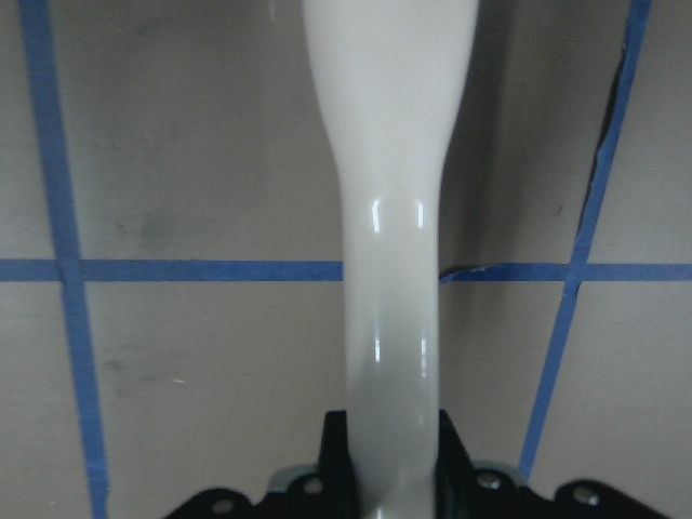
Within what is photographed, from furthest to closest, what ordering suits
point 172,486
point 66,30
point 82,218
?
point 172,486, point 82,218, point 66,30

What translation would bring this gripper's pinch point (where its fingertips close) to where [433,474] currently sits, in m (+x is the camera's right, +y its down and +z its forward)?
(0.009, -0.004, -0.034)

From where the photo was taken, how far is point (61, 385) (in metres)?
0.228

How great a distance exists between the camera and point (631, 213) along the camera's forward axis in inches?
9.86

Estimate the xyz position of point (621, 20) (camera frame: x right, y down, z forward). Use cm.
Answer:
(11.5, -10.1, 21.1)

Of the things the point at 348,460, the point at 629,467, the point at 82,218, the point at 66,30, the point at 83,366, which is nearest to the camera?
the point at 348,460

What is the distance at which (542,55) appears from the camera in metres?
0.212

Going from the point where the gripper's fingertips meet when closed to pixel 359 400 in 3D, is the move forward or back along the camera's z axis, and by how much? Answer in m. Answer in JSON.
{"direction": "back", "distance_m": 0.040}

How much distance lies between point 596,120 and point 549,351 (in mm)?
123

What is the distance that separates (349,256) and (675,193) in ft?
0.694

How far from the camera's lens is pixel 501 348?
0.877 ft

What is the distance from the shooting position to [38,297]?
0.693ft

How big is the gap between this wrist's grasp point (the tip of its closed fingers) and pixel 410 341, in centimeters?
5.7

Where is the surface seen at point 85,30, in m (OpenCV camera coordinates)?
(-0.094, -0.082, 0.180)

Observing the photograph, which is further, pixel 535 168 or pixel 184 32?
pixel 535 168

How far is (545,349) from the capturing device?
27.3 cm

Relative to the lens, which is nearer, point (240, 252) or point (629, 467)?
point (240, 252)

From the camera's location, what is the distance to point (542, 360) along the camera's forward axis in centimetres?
27.6

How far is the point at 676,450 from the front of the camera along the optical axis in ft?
1.065

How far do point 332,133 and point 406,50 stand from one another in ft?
0.080

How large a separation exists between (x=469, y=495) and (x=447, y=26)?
103 mm

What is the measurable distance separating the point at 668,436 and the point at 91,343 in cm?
34.0

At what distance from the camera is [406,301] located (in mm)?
117

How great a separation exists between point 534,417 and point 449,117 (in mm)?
228

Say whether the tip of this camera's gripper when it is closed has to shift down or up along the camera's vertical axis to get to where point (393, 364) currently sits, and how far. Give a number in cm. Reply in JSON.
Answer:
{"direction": "up", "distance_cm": 3.3}

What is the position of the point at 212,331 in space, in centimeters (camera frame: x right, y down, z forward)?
(-6.3, 3.3, 23.2)
